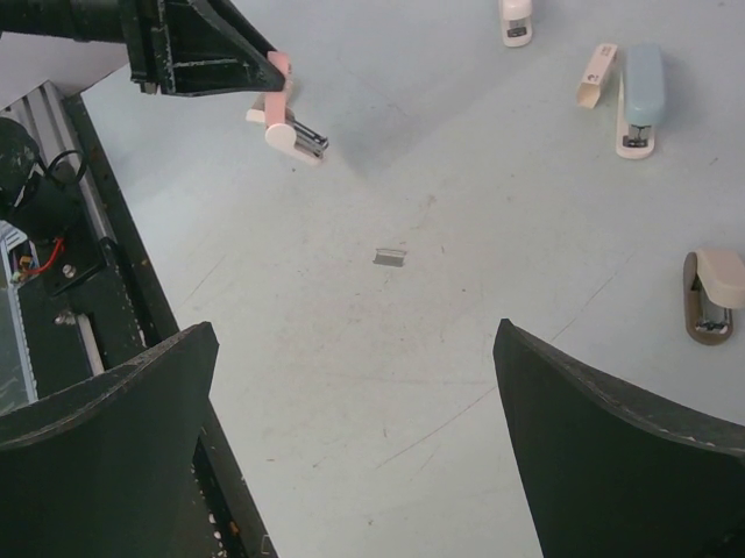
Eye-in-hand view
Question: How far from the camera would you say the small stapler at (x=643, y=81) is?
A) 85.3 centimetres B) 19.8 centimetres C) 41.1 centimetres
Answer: C)

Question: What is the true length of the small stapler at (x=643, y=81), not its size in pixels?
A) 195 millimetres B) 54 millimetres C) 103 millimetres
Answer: C)

